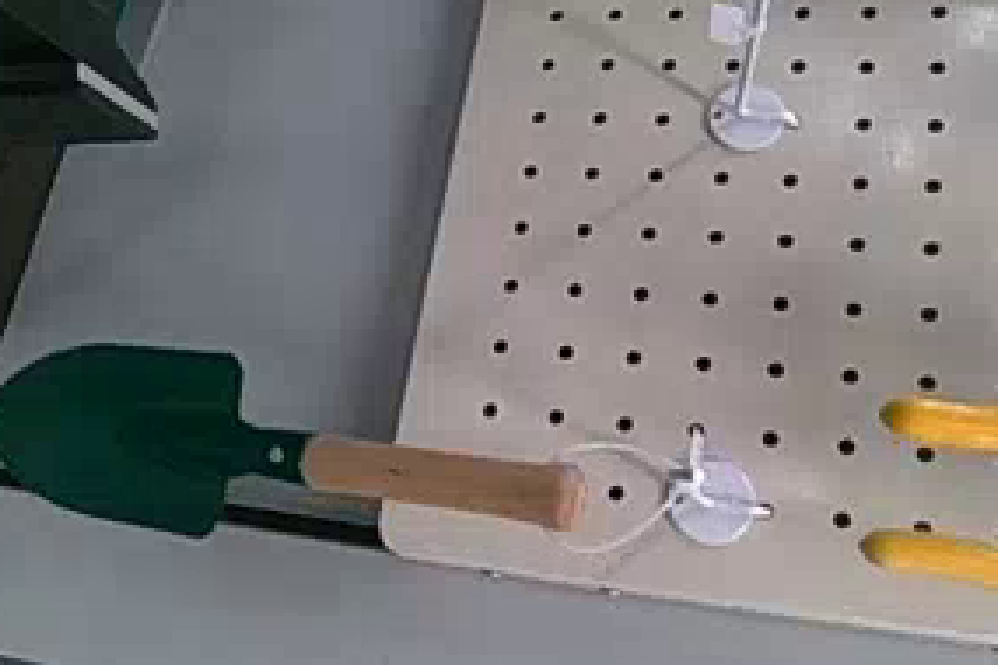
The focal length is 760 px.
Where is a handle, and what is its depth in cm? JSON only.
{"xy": [530, 491], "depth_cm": 21.1}
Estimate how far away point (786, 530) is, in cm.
29.2
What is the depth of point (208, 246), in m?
0.41
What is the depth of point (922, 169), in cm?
31.8
